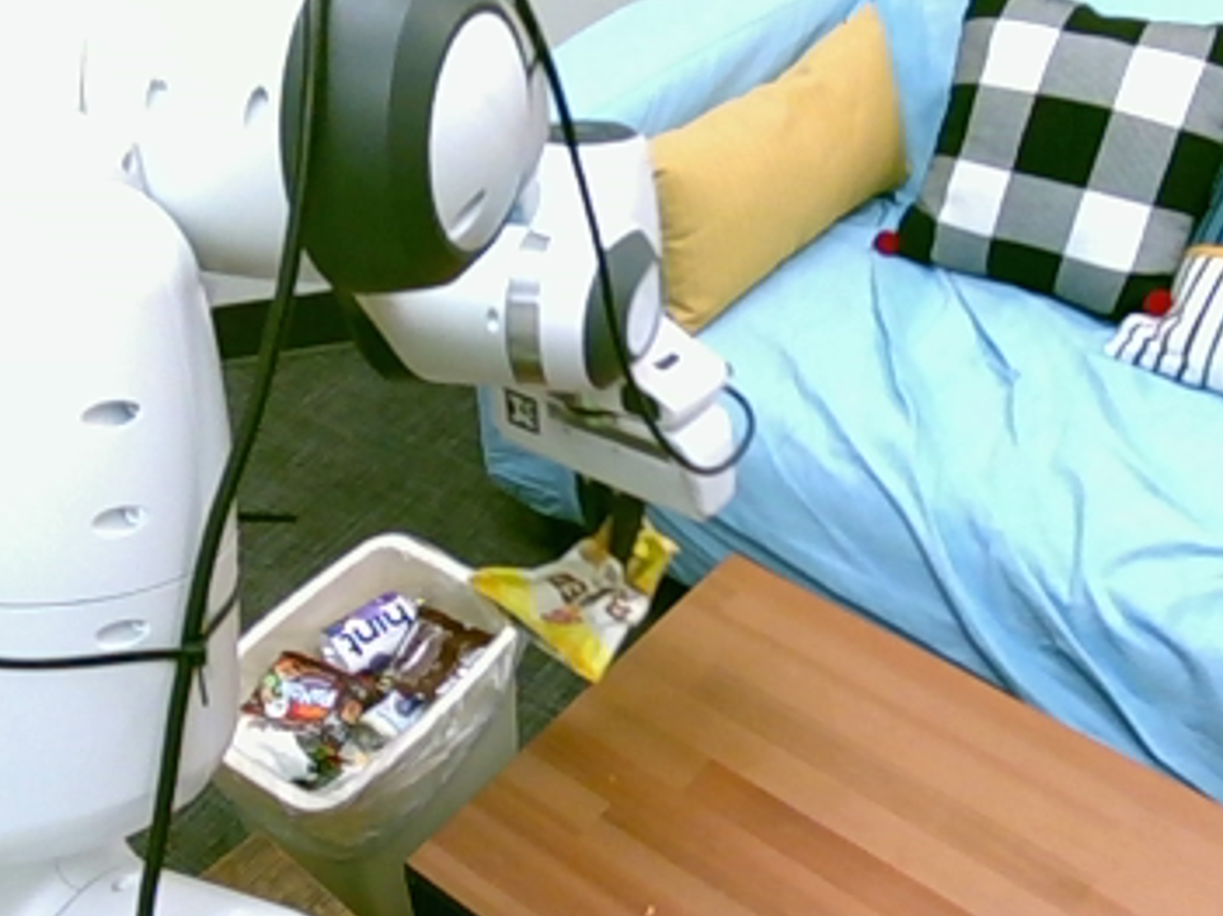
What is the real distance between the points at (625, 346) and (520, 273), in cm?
7.4
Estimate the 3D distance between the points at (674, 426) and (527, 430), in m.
0.155
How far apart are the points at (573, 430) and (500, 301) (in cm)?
20.4
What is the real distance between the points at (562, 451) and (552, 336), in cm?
22.0
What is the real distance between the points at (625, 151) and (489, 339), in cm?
14.7
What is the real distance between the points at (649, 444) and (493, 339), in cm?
17.7
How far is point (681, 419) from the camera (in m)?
0.913
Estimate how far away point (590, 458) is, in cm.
100.0
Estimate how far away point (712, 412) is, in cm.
93.5
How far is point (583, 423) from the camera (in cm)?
98.8
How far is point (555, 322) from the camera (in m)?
0.797
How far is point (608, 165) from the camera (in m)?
0.830
